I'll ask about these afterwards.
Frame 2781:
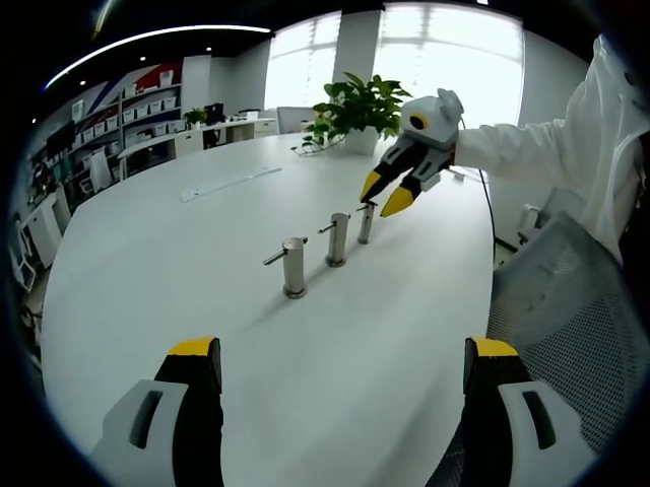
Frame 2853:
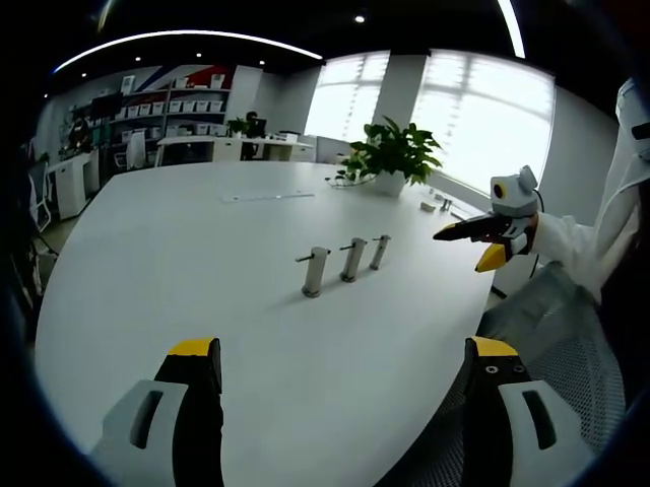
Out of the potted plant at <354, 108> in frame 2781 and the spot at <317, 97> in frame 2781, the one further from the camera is the spot at <317, 97> in frame 2781.
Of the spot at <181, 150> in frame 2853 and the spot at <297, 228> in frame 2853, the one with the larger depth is the spot at <181, 150> in frame 2853.
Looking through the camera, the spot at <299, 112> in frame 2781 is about 151cm away.
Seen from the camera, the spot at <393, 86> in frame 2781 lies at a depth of 64cm.
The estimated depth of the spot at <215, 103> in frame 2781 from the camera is 259cm.
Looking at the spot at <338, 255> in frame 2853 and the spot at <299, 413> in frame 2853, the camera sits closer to the spot at <299, 413> in frame 2853.
